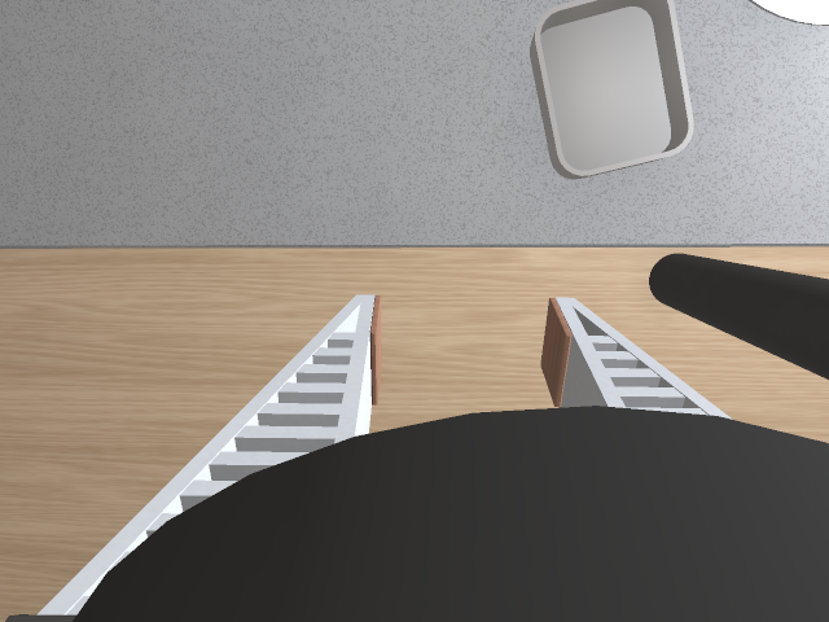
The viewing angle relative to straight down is 10 deg.
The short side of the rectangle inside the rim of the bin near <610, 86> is 6.6 centimetres.
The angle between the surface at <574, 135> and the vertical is 90 deg.
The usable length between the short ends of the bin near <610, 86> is 8.3 centimetres.
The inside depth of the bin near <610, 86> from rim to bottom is 2.8 centimetres.
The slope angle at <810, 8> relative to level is 23 deg.
